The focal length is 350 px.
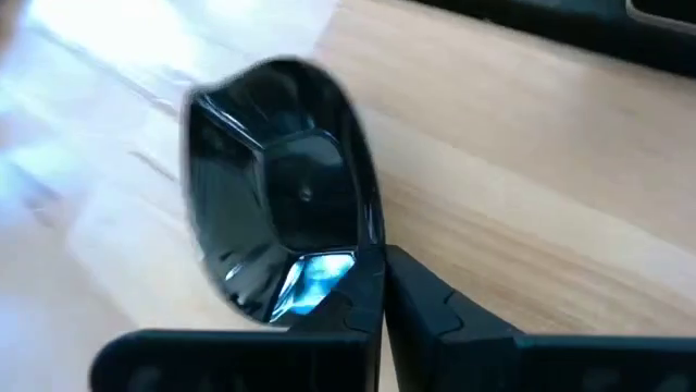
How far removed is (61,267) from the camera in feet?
0.674

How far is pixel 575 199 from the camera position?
0.106 meters

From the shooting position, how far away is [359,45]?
155mm

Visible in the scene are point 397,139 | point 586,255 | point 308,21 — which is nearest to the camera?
point 586,255

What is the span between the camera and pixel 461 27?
0.447ft

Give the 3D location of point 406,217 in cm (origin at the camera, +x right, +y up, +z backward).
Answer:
(2.0, -0.6, -12.8)

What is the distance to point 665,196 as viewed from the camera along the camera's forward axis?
97 mm

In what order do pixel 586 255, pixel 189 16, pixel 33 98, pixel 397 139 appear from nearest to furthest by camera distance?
pixel 586 255, pixel 397 139, pixel 189 16, pixel 33 98

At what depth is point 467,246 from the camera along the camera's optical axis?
0.382 ft

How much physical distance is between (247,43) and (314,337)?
187mm

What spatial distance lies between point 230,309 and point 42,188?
17.6 centimetres

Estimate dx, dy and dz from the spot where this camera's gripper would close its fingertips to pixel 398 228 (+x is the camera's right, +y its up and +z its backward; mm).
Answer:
(7, 9, -19)

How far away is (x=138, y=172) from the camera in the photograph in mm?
198

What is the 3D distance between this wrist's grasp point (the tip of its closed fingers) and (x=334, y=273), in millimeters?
22

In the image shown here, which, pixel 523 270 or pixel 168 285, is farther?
pixel 168 285

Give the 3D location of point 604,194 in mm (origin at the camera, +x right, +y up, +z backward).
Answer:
(75, 1, -103)

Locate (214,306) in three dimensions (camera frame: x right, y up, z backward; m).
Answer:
(-0.062, -0.049, -0.159)

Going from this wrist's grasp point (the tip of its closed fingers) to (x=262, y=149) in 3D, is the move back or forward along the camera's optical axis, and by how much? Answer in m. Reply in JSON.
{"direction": "forward", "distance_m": 0.029}

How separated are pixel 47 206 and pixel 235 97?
175mm

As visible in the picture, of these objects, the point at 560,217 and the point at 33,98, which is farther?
the point at 33,98

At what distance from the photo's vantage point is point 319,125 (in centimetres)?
13.4

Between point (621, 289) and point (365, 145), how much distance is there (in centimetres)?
9.0

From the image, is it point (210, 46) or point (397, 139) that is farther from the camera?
point (210, 46)

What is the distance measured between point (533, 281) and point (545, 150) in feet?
0.137

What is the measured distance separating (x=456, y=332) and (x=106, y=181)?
0.225m

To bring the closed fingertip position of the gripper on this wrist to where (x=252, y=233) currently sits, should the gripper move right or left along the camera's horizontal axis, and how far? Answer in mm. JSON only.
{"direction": "left", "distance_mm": 48}

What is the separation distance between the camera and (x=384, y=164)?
13.6cm
